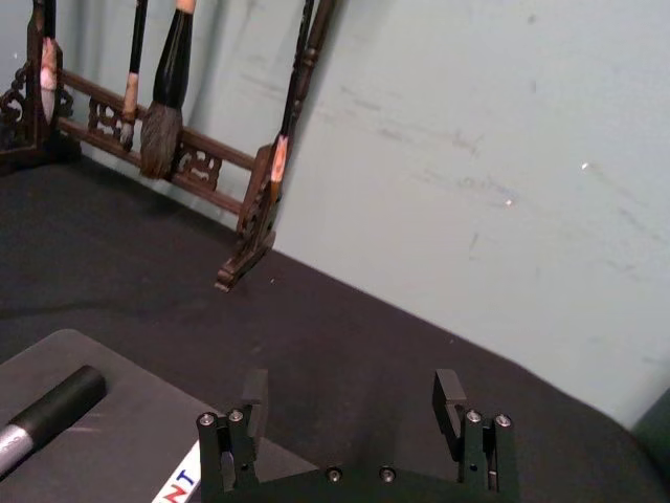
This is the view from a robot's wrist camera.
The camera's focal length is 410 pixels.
**Let me know the depth of the spot at pixel (392, 329). Answer in centimetres.**
39.6 centimetres.

**What's the camera's distance to the spot at pixel (224, 396)? Answer in centimetres.**
27.2 centimetres.

**Which object lies further away from the lens, the spot at pixel (207, 119) or the spot at pixel (504, 175)?**
The spot at pixel (207, 119).

**What's the range from the camera to the spot at pixel (568, 299)? Answer in centimetres.**
37.2 centimetres.

**What is the distance between the camera and the spot at pixel (39, 272)? Answer in centimetres.**
30.8 centimetres.

